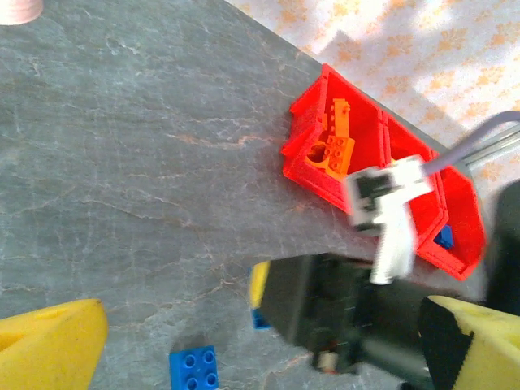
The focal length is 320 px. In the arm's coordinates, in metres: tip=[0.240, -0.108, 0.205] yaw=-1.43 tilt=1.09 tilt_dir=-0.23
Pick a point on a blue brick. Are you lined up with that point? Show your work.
Blue brick: pixel (192, 366)
Where the gripper would land if lowered straight down: (111, 353)
Error right in the picture: about 0.055 m
Error up in the picture: about -0.008 m
Picture right, in the arm's axes = (cos(yaw), sin(yaw)) = (cos(-1.43), sin(-1.43)) = (0.140, -0.990)
Picture up, in the arm's axes = (-sin(yaw), cos(yaw)) = (0.990, 0.140)
Move = error right * picture right + error up * picture up = 0.055 * (0.140, -0.990) + (-0.008) * (0.990, 0.140) = (0.000, -0.056) m
Target = tip + move = (0.240, -0.108) + (0.000, -0.056) = (0.240, -0.164) m
Length of the move = sqrt(0.000^2 + (-0.056)^2) = 0.056 m
Lined up (within 0.02 m)? 0.056 >= 0.02, so no
